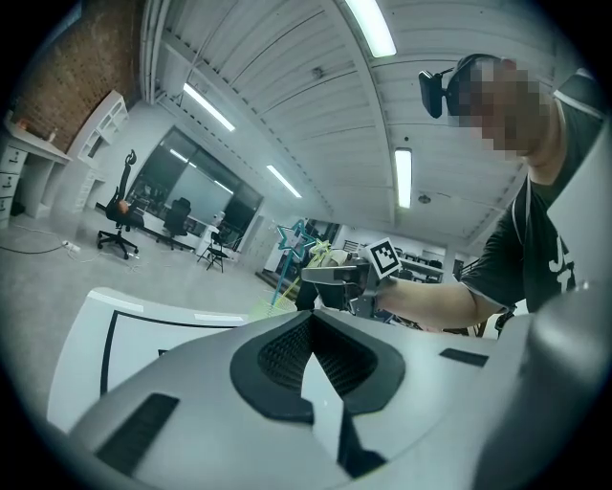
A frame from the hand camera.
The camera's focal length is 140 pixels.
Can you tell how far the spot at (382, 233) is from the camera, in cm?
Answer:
The spot at (382, 233) sits about 434.0 centimeters away.
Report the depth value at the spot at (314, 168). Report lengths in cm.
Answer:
Around 287.3 centimeters.
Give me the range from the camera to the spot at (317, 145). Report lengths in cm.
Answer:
Looks like 222.7 centimeters.
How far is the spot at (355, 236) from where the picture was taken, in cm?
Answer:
467.5 centimeters, roughly.
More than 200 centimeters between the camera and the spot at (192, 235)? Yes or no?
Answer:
Yes.
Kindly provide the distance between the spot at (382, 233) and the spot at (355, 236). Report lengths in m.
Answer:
About 0.910 meters.
